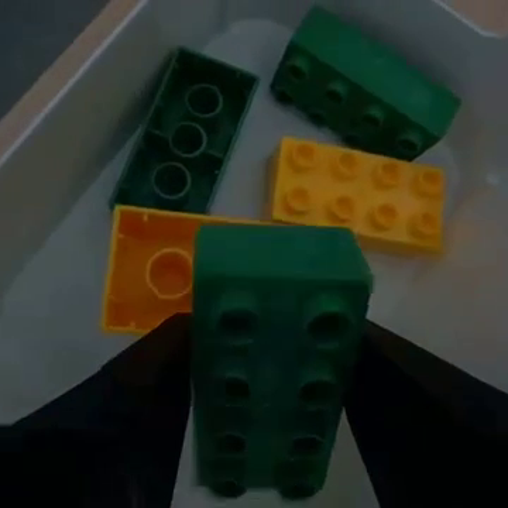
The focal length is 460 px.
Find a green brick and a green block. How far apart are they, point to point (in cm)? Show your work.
Green brick: pixel (361, 93), depth ≈ 16.1 cm
Green block: pixel (284, 280), depth ≈ 8.0 cm
Difference in the image plane ≈ 7.2 cm
Depth difference = 16.1 − 8.0 = 8.1 cm
Distance = √(difference in the image plane² + depth difference²) = √(7.2² + 8.1²) = 10.8 cm
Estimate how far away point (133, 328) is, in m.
0.112
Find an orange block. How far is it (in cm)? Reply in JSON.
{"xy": [151, 242], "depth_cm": 11.5}
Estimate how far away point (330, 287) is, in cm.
8.1
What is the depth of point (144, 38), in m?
0.142
